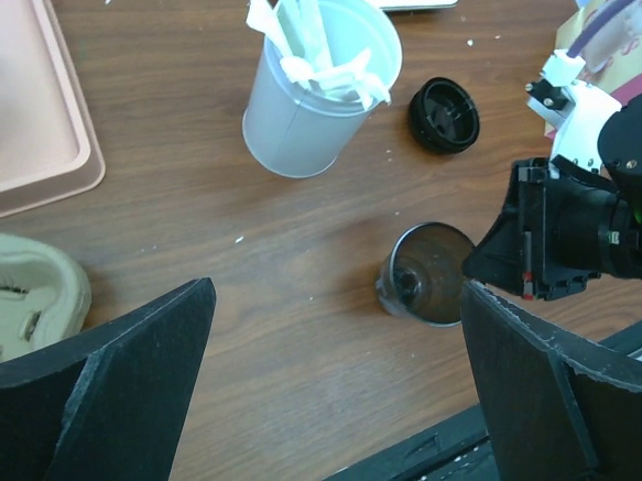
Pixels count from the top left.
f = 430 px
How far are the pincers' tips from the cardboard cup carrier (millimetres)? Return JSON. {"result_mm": 283}
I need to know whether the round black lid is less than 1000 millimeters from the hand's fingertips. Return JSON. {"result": true}
